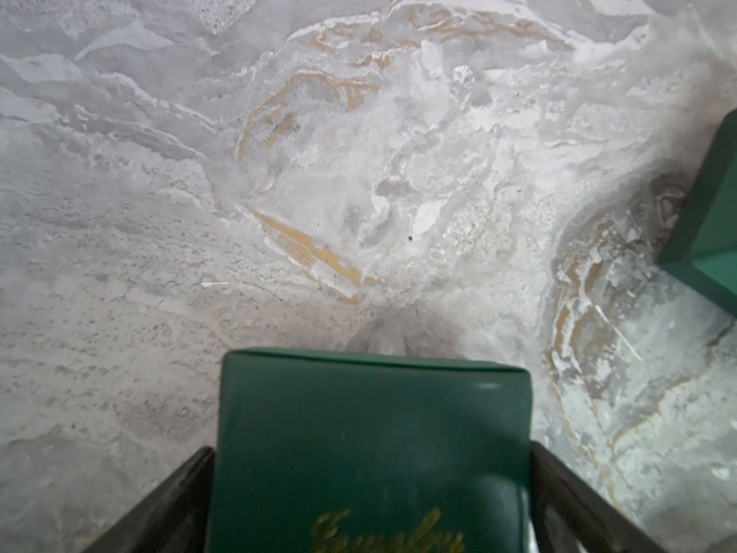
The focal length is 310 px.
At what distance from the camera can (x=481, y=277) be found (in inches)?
4.82

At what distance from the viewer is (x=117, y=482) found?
10.2 cm

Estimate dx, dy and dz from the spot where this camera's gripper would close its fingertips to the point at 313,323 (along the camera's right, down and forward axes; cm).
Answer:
(-2.1, -3.6, 2.0)

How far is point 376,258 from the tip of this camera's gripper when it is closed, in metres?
0.06

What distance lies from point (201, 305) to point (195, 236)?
2.4cm

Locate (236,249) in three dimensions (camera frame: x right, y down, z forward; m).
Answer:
(-0.049, -0.009, 0.116)

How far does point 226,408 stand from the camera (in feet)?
0.25

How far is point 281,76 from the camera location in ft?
0.42

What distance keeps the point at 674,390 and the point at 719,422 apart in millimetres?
21

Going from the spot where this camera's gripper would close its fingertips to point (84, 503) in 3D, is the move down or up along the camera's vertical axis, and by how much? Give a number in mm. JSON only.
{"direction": "down", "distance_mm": 18}

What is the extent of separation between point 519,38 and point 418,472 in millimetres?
167

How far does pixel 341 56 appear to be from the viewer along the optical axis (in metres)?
0.13

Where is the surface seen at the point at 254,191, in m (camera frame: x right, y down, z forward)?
(-0.044, -0.030, 0.120)

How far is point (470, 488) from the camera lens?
7.6 centimetres

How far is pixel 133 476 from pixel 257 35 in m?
0.16

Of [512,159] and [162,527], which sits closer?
[162,527]

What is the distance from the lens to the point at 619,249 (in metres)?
0.13

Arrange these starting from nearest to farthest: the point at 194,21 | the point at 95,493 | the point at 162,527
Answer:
the point at 162,527
the point at 95,493
the point at 194,21

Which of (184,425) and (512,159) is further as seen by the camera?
(512,159)

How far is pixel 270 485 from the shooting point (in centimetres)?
7.3

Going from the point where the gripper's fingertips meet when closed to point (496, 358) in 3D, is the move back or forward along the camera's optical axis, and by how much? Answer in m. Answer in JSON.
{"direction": "forward", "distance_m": 0.024}

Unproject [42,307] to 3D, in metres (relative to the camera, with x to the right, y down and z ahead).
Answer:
(-0.114, 0.010, 0.108)

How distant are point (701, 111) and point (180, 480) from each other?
242 mm

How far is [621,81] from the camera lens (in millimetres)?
141

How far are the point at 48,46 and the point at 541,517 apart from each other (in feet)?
0.74

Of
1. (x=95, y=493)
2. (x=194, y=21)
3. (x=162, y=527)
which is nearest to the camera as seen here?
(x=162, y=527)
